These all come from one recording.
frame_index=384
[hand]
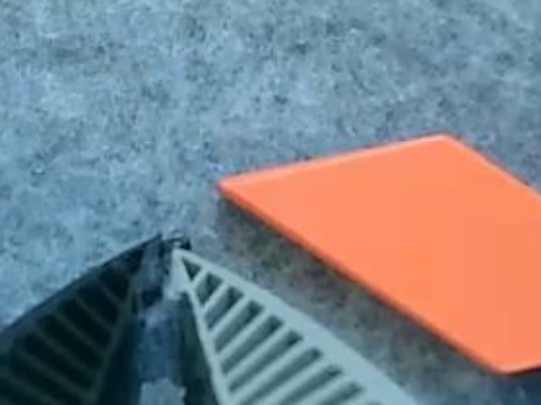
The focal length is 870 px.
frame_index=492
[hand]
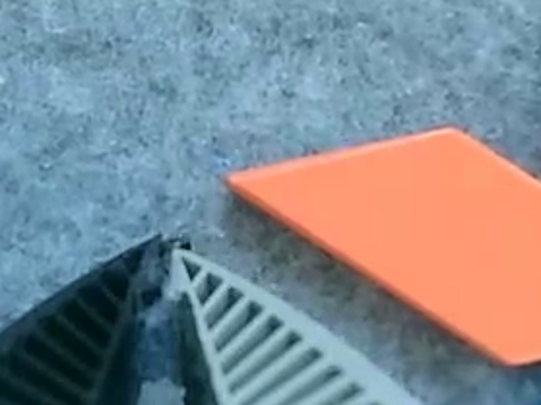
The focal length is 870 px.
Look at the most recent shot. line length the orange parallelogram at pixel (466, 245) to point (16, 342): 6.3 centimeters.
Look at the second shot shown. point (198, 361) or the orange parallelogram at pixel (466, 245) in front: Point (198, 361).
